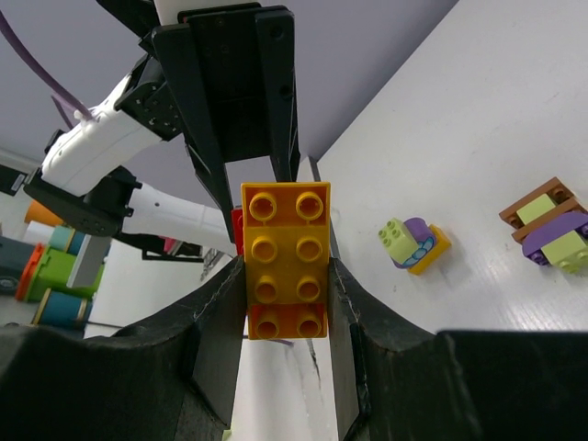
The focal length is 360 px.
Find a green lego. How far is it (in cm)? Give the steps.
Pixel: (399, 243)
Edge pixels: (387, 224), (409, 257)
Apparent size = √((409 − 387)² + (257 − 224)²) = 40 px
True size ≈ 4.7 cm
Distance = focal length × true size / apparent size = 360 × 4.7 / 40 = 42.3 cm
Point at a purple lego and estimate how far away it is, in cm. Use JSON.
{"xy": [566, 222], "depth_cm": 32.1}
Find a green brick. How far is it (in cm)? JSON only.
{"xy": [536, 209], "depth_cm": 34.9}
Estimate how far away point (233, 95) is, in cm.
21.2
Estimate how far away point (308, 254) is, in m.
0.134
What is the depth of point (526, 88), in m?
0.439
